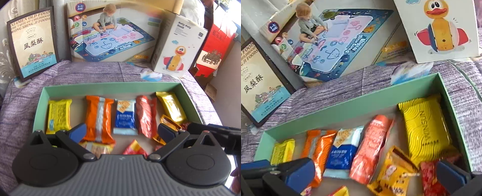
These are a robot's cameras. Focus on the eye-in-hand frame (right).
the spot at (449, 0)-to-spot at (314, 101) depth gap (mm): 196
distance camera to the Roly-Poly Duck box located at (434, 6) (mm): 281
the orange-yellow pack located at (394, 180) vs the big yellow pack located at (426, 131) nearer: orange-yellow pack
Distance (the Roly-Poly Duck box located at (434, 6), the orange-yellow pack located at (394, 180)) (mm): 281
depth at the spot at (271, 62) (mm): 486
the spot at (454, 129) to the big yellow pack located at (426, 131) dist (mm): 38
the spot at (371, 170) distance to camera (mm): 252
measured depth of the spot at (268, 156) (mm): 370
